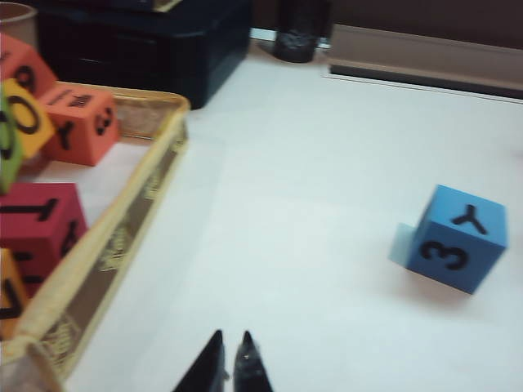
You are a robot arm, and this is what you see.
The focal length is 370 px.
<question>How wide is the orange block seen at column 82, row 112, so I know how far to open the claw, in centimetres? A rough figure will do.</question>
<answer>I'd put it at 6 centimetres.</answer>
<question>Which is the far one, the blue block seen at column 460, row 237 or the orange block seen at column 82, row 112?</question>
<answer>That would be the orange block.</answer>
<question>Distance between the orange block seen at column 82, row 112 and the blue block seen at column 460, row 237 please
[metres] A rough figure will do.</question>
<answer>About 0.31 metres, straight-line.</answer>
